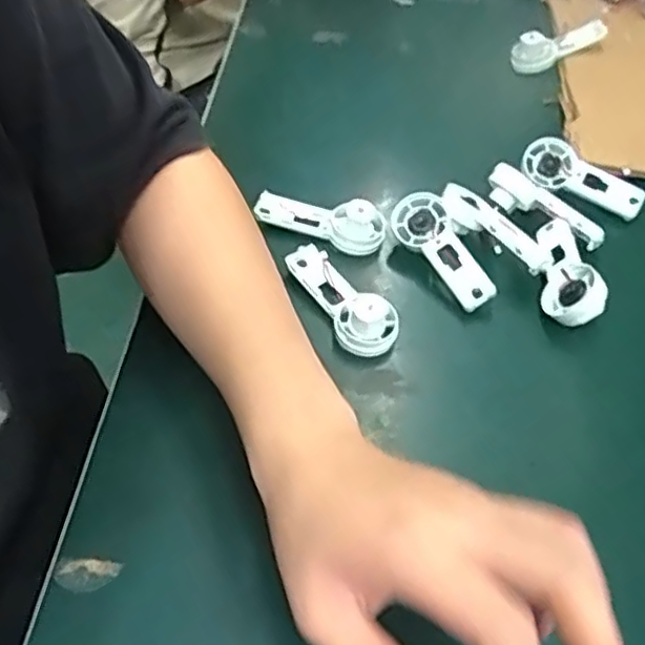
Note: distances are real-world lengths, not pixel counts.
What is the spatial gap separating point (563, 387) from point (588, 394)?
16 millimetres

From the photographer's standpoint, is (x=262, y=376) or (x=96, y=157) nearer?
(x=262, y=376)

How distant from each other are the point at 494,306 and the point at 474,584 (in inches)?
10.34

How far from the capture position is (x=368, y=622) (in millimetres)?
258

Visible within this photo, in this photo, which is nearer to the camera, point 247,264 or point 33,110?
point 33,110

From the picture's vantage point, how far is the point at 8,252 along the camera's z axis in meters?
0.376

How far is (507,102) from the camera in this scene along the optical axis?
0.653m

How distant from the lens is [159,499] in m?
0.368

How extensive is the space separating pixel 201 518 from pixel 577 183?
38.0cm

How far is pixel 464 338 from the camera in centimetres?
46.5

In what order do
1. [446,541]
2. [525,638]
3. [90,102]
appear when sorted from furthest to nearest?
[90,102] → [446,541] → [525,638]

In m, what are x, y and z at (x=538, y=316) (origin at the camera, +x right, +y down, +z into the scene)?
(0.146, -0.004, 0.467)

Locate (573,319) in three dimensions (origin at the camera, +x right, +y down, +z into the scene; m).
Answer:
(0.164, -0.002, 0.453)

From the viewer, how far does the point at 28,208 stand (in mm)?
370

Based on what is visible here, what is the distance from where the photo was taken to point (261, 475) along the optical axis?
30.7 centimetres

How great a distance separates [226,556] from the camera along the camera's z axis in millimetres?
347

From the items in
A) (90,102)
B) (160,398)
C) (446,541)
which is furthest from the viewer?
(160,398)

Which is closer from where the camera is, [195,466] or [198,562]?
[198,562]

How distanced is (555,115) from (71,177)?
45.4 cm

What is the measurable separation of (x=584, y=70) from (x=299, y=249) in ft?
1.480

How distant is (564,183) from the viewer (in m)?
0.543

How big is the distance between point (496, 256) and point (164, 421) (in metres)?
0.251

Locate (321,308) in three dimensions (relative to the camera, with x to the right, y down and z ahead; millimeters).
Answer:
(0, -9, 458)
